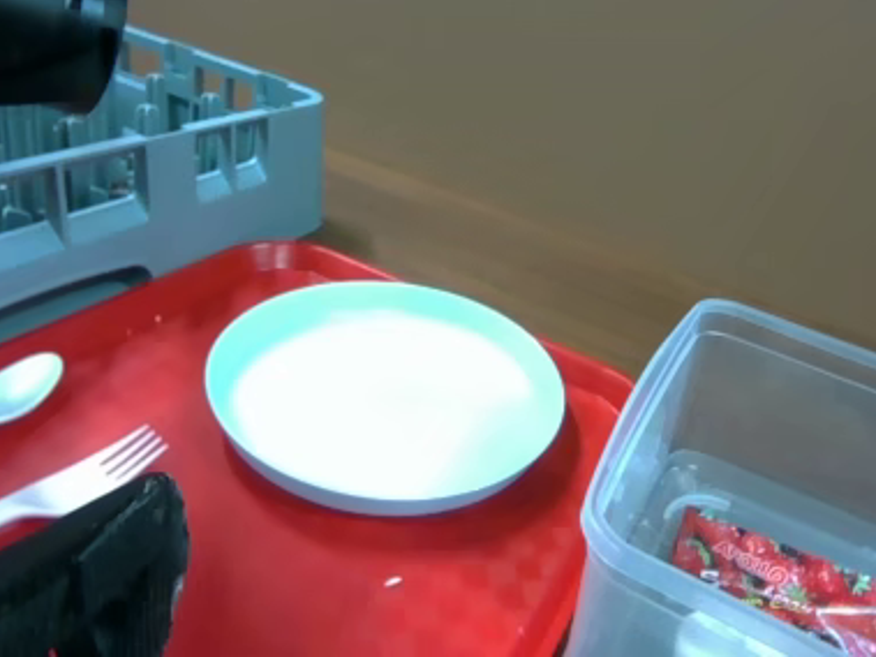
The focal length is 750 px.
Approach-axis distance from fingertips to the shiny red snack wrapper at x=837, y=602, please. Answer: To be level with the shiny red snack wrapper at x=837, y=602, the gripper must still advance 155 millimeters.
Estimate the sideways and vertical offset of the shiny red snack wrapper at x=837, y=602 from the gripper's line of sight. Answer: Lining up the fingers on the shiny red snack wrapper at x=837, y=602 means moving them 124 millimeters right and 203 millimeters down.
